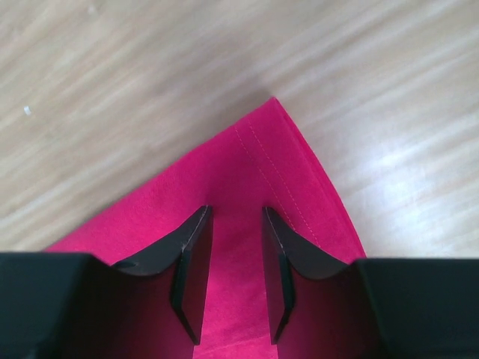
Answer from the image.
Quick one: lateral offset from the jaws to the red cloth at <260, 164>? Tell me briefly.
Answer: Looks like 12 millimeters right.
Question for the scene: gripper goes 40 millimeters ahead in its facing direction — is the red cloth at <260, 164> still beyond it?
Answer: No
